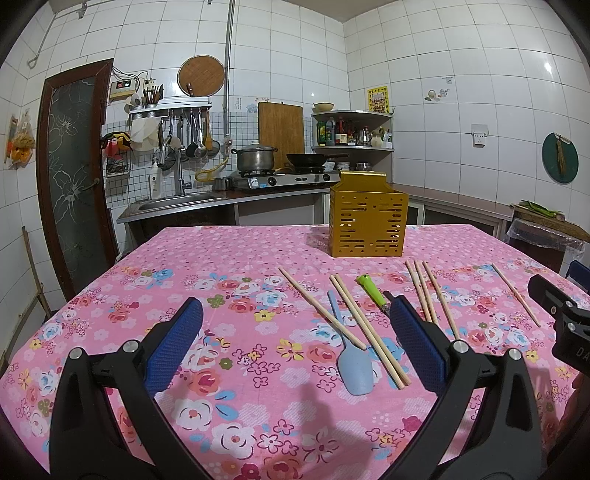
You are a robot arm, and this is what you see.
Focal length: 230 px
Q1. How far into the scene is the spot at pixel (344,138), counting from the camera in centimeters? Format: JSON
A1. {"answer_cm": 184}

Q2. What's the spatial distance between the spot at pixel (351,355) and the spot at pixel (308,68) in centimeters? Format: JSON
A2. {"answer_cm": 231}

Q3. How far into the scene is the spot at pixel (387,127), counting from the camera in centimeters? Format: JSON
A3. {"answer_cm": 181}

